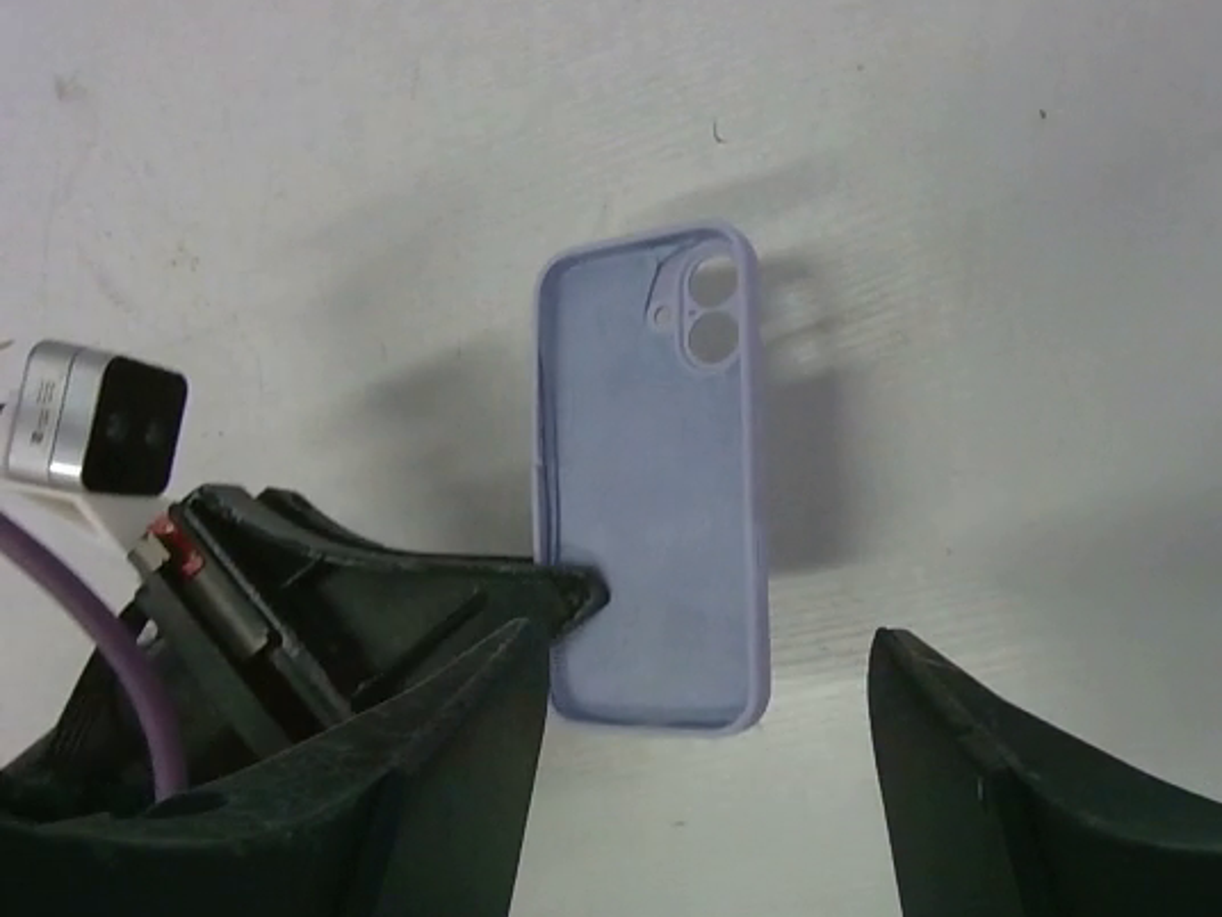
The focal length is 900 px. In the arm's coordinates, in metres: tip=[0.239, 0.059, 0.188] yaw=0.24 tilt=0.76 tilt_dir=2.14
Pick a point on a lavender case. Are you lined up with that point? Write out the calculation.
Lavender case: at (646, 496)
Spot straight below the gripper: (870, 501)
Offset right in the image ≈ -0.058 m
Offset up in the image ≈ 0.009 m
Image right, in the arm's axes = (cos(yaw), sin(yaw)) = (cos(0.24), sin(0.24)) = (0.971, 0.238)
Image up, in the arm's axes = (-sin(yaw), cos(yaw)) = (-0.238, 0.971)
Move = offset right × image right + offset up × image up = -0.058 × (0.971, 0.238) + 0.009 × (-0.238, 0.971) = (-0.058, -0.005) m
Goal = tip + move = (0.239, 0.059) + (-0.058, -0.005) = (0.181, 0.054) m
Length of the move = √((-0.058)² + (-0.005)²) = 0.058 m
Lined up (within 0.02 m)? 0.058 ≥ 0.02, so no
